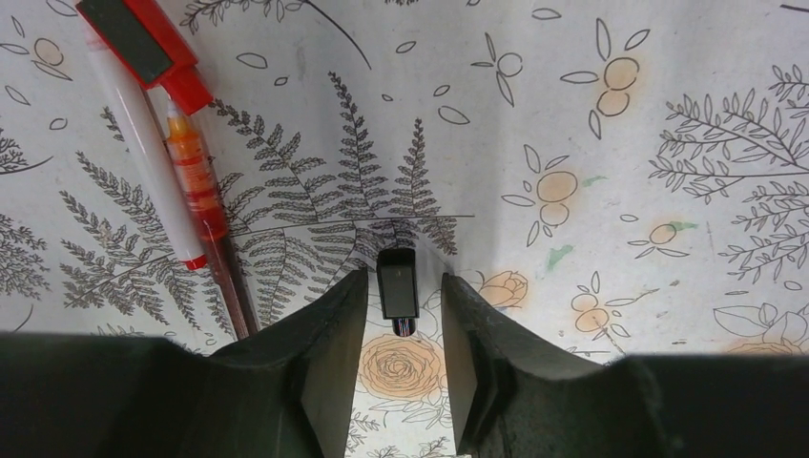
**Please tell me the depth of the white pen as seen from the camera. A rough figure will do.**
About 0.11 metres

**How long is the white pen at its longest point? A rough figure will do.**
About 0.07 metres

